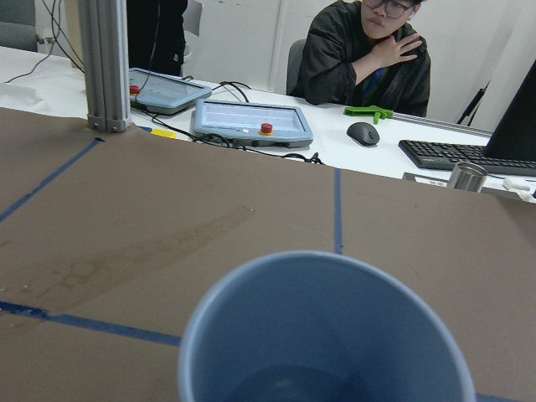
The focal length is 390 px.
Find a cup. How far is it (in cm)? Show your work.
Location: (467, 176)
Edges: (452, 173), (484, 179)
Apparent size = sqrt((484 - 452)**2 + (179 - 173)**2) = 33 px
Physical size ~ 5.5 cm
Distance = focal length * physical size / apparent size = 390 * 5.5 / 33 = 65.0 cm
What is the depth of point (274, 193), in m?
0.575
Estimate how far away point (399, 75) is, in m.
1.302
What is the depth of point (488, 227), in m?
0.578
